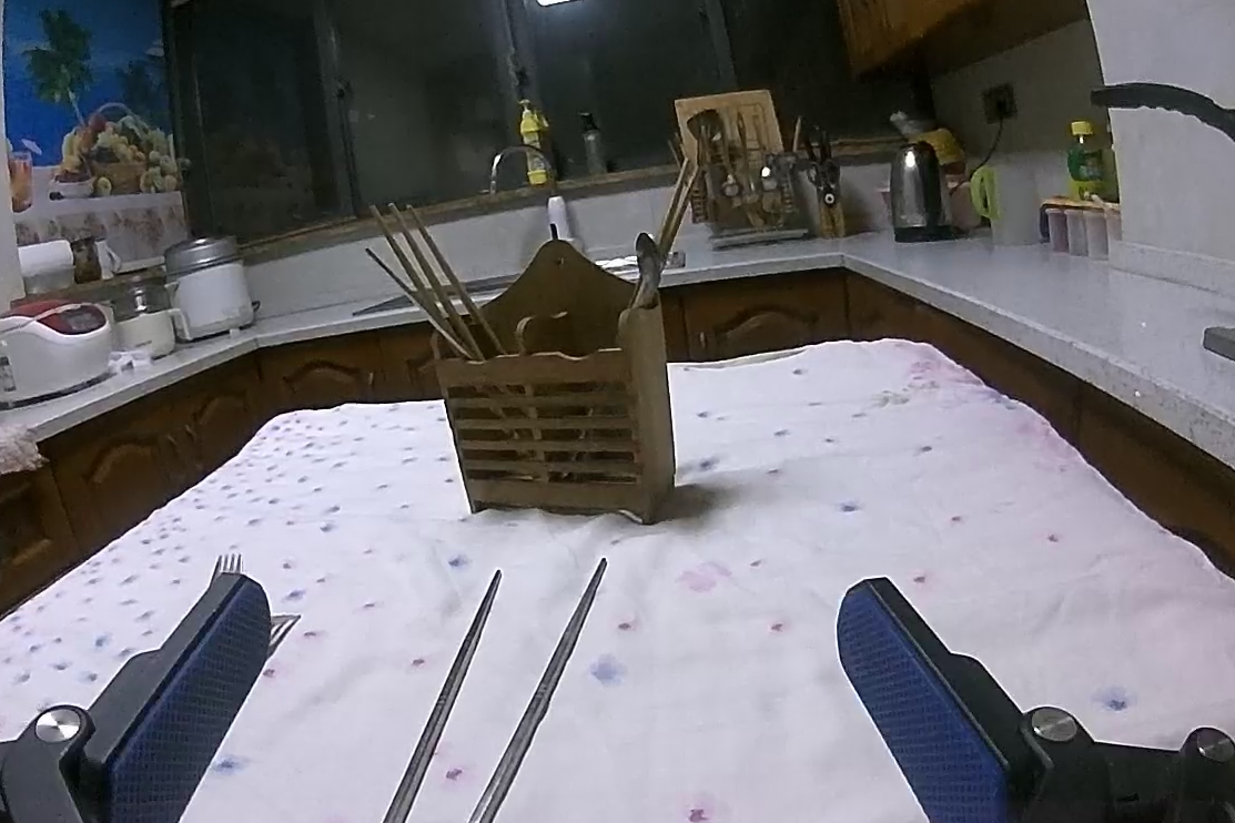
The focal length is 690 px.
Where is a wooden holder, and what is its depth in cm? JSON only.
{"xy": [568, 428], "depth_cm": 45.2}
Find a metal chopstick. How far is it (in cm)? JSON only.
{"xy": [488, 804], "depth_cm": 22.1}
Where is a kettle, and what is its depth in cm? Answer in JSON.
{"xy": [920, 203], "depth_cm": 131.6}
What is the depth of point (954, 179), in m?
1.476
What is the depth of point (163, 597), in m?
0.416
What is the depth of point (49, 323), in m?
1.204
